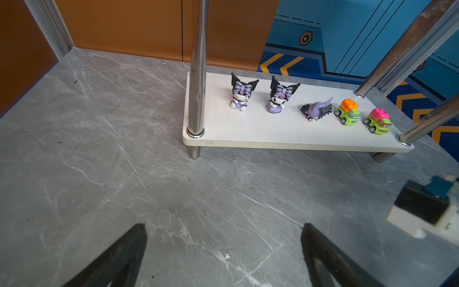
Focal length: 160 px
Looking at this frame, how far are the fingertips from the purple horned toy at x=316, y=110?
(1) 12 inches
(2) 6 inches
1
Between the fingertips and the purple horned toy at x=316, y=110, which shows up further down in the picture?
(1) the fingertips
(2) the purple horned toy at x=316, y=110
1
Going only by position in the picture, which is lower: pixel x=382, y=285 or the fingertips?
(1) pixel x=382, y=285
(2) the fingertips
1
